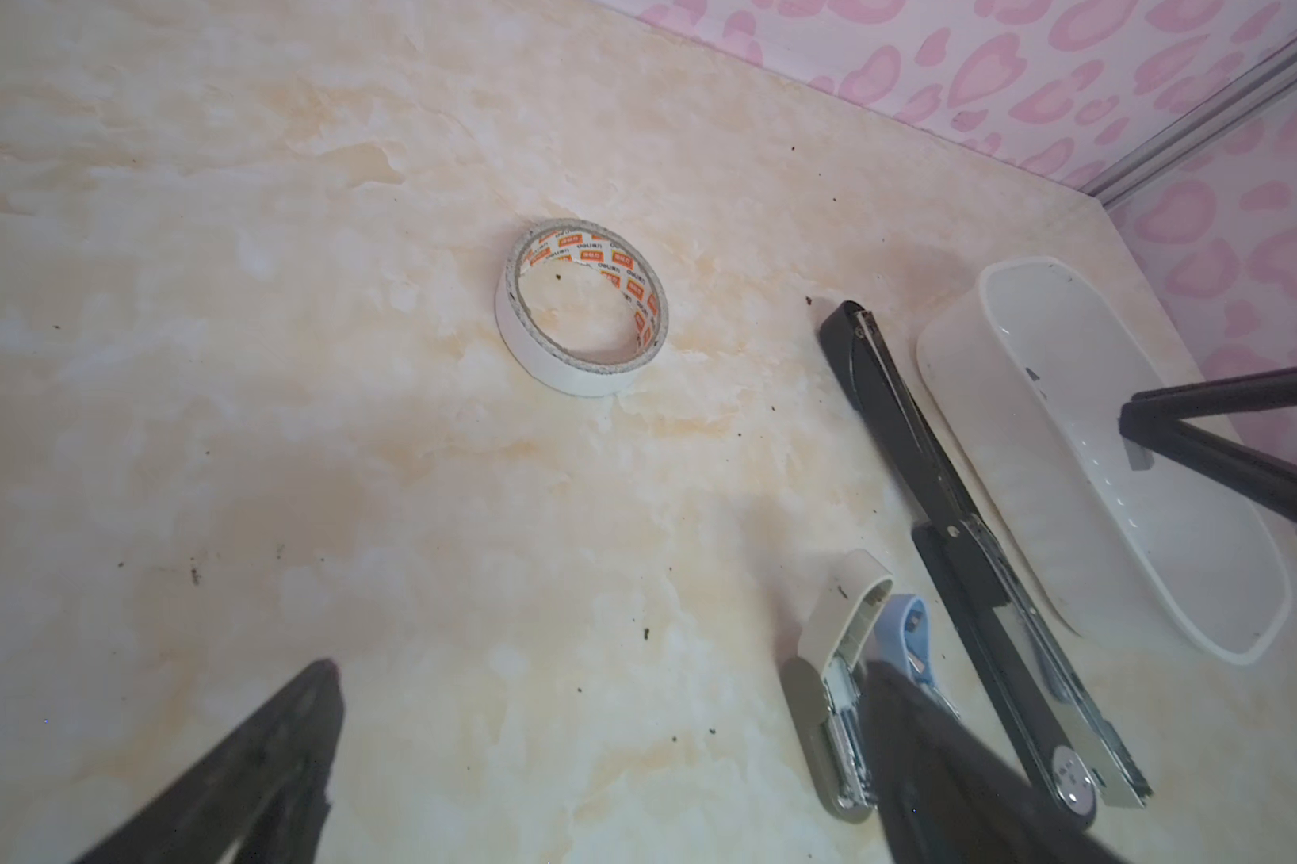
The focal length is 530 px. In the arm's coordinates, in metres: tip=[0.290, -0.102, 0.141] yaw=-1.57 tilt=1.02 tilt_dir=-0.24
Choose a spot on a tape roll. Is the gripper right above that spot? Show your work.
Tape roll: at (575, 241)
Where the gripper would land: (460, 703)
Error right in the picture ≈ 0.036 m
Error up in the picture ≈ 0.213 m
Picture right, in the arm's axes = (cos(yaw), sin(yaw)) = (cos(-1.57), sin(-1.57)) = (0.001, -1.000)
Picture up, in the arm's axes = (-sin(yaw), cos(yaw)) = (1.000, 0.001)
Move = error right * picture right + error up * picture up = 0.036 * (0.001, -1.000) + 0.213 * (1.000, 0.001) = (0.213, -0.036) m
New position = tip + move = (0.290, -0.102) + (0.213, -0.036) = (0.503, -0.138) m
Length of the move = sqrt(0.213^2 + (-0.036)^2) = 0.216 m
Lined up (within 0.02 m)? 0.216 >= 0.02, so no
